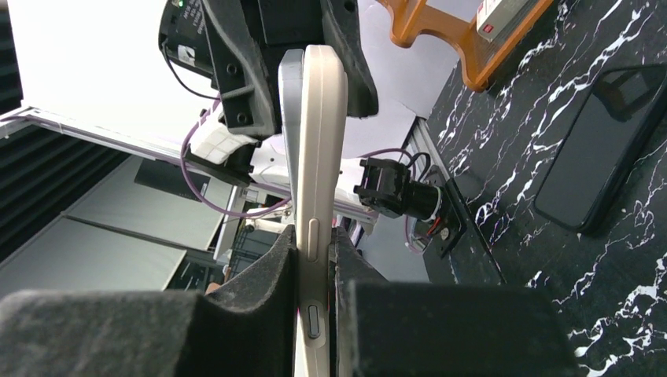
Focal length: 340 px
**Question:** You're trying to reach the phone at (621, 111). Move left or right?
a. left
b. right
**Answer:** b

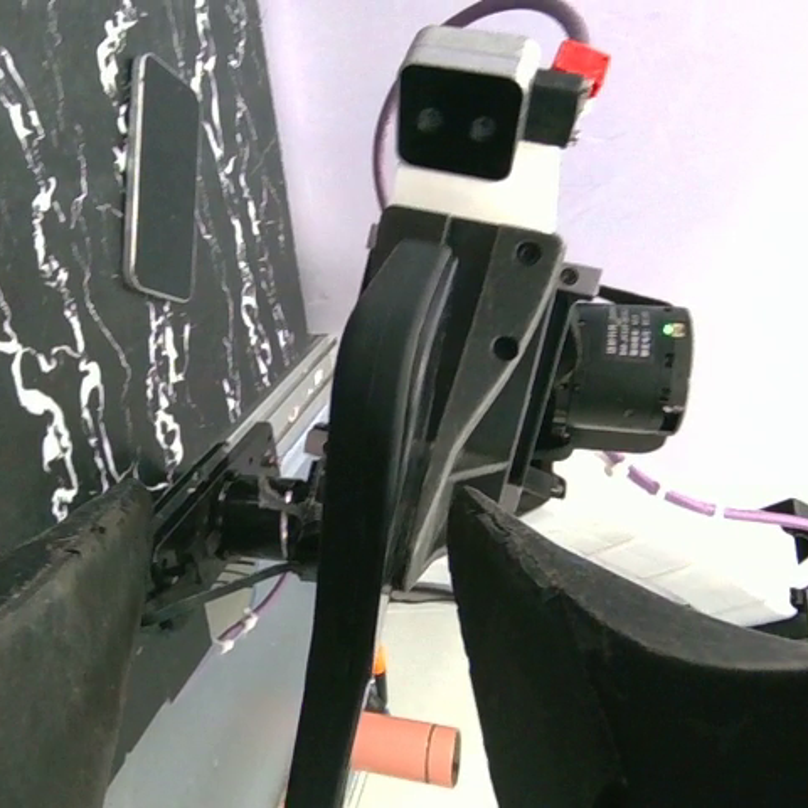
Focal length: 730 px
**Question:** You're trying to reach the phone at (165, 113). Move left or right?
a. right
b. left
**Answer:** b

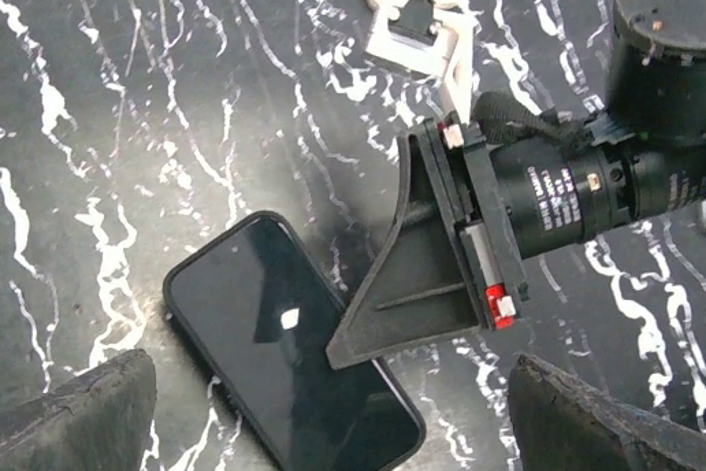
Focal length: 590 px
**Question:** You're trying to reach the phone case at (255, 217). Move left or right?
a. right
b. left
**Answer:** b

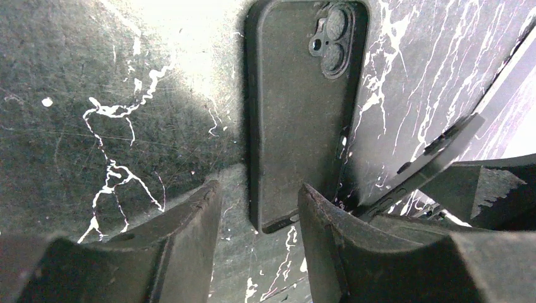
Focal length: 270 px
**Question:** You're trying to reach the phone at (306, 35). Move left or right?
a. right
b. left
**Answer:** a

